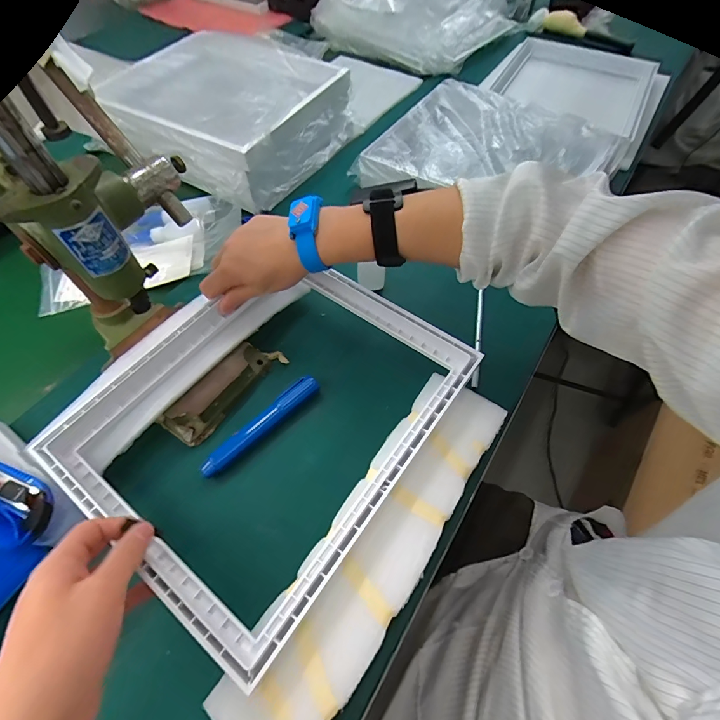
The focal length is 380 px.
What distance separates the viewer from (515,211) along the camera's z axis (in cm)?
30.5

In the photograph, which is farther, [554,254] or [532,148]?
[532,148]

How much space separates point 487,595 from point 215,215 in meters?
0.64

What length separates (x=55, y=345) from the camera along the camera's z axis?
0.66 metres

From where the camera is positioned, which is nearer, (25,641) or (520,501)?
(25,641)

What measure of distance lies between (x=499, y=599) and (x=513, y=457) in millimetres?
764

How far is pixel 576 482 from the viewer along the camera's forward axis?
117.6 cm

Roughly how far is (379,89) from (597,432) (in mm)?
1076

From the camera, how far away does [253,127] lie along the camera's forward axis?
0.53 meters

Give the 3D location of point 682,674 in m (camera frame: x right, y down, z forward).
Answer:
(0.173, 0.168, 0.206)

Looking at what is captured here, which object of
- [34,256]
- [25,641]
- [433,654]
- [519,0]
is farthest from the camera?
[519,0]

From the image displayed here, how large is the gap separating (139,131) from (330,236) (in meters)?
0.38

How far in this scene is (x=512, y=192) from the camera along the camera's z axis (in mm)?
306

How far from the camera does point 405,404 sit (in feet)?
1.36

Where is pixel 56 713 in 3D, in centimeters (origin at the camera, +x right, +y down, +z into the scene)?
(-14.7, 17.1, 18.7)

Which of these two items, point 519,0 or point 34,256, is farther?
point 519,0

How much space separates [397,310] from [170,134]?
1.317ft

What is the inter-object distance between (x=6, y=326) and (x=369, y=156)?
632 millimetres

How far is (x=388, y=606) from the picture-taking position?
0.976 ft

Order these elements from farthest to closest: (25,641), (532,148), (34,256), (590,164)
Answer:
(590,164) → (532,148) → (34,256) → (25,641)

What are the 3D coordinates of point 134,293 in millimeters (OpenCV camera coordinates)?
(-192, -57, 328)

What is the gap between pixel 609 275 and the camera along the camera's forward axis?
281mm

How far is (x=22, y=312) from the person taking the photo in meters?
0.62
